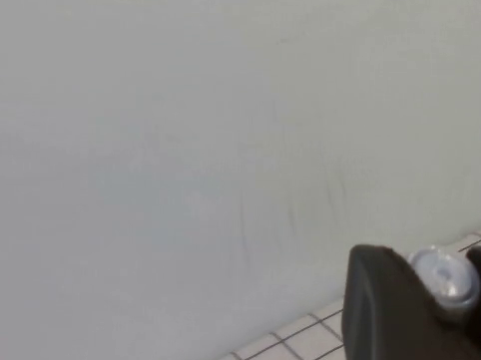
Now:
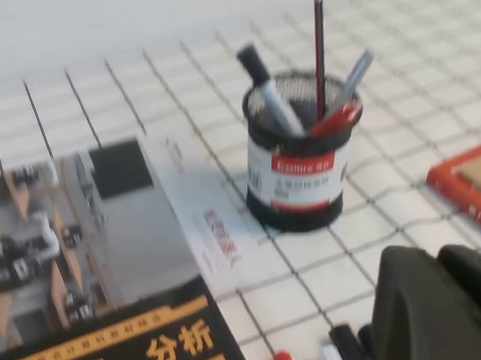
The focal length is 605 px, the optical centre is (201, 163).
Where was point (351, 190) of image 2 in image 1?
out of view
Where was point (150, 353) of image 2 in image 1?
out of view
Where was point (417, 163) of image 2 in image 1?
out of view
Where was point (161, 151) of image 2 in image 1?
out of view
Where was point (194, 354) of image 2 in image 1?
out of view
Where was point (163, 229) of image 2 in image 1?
out of view
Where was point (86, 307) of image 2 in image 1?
out of view
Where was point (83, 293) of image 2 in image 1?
out of view
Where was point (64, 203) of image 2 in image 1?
out of view
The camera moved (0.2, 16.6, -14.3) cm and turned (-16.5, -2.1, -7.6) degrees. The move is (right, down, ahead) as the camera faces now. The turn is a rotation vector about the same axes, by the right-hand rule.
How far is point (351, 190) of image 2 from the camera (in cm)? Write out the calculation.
Match in image 1: out of view, so can't triangulate
Depth: about 54.8 cm
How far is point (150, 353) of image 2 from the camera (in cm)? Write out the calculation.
Match in image 1: out of view, so can't triangulate
Depth: about 39.1 cm
